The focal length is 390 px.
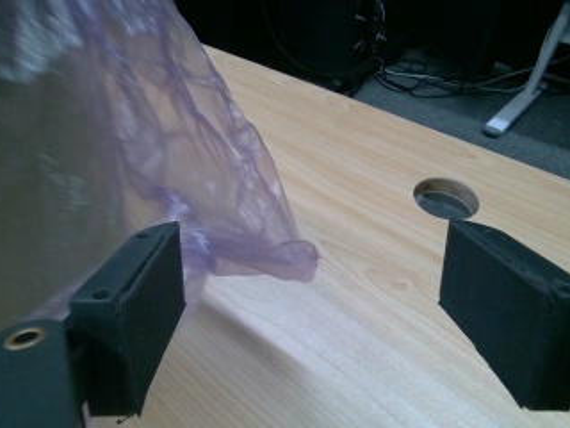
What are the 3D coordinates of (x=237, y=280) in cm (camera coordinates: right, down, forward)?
(-3.1, 4.4, 25.6)

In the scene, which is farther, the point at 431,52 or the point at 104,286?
the point at 431,52

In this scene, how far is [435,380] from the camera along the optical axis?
8.19 inches

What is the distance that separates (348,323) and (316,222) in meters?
0.09

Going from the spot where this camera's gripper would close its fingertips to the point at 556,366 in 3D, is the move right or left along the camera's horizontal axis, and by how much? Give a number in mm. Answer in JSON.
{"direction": "right", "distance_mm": 40}

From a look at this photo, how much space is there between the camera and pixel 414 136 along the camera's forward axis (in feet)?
1.21

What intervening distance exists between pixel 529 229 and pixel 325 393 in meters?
0.20

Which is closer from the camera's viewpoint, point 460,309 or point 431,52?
point 460,309

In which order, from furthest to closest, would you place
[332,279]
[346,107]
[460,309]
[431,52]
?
1. [431,52]
2. [346,107]
3. [332,279]
4. [460,309]

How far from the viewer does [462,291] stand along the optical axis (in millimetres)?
93

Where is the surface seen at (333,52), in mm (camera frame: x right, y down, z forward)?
(198, -654, 1572)

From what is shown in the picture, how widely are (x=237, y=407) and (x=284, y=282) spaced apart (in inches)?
3.21

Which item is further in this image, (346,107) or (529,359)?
(346,107)

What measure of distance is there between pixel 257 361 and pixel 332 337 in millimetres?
45

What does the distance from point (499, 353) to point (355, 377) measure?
145 mm

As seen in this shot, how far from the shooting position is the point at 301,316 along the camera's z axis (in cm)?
23.7

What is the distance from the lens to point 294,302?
0.24 m

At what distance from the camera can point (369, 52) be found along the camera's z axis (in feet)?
5.70

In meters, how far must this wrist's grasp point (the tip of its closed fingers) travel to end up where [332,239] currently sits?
0.17

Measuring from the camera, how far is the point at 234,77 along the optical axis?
46.3cm

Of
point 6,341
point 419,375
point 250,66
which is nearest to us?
point 6,341

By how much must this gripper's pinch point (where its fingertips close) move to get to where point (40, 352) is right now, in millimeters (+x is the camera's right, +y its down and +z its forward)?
(-44, 14, -55)

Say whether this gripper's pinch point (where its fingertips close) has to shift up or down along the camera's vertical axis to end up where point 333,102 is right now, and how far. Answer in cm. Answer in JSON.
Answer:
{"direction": "up", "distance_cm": 12.6}

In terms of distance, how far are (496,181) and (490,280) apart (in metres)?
0.28

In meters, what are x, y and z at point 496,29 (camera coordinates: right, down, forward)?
(0.782, -0.683, 1.437)

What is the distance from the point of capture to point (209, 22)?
152.4 cm

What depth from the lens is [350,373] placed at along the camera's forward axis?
0.694 feet
